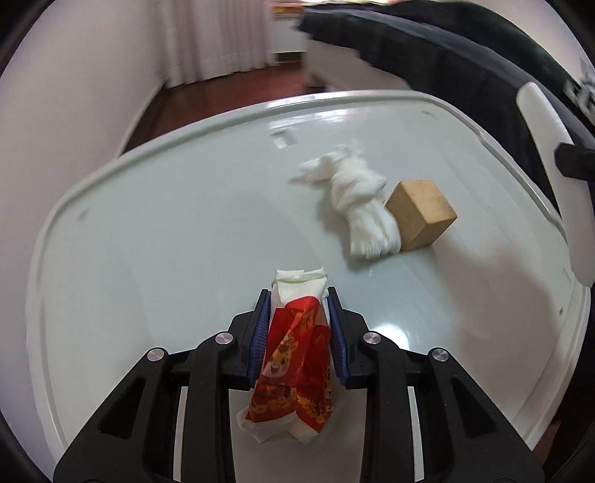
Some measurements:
Seen from the camera, the surface at x=176, y=158 lies further off than the surface at x=119, y=261 by about 59mm.
Along the camera's viewing axis, the surface at x=438, y=291 is 128mm out.
Of the surface at x=268, y=277 and the surface at x=203, y=174, the one sitting further away is the surface at x=203, y=174.
The vector from the surface at x=137, y=140 to the surface at x=119, y=261 has a length of 1063mm.
Relative to the camera, the surface at x=265, y=238 sits at a depth of 148mm.
From the lens, the surface at x=137, y=140 is about 818mm away.
The surface at x=265, y=238 lies at a distance from the surface at x=438, y=291 of about 120mm.
Straight-line distance, the surface at x=268, y=277 to the surface at x=203, y=174: 112mm.
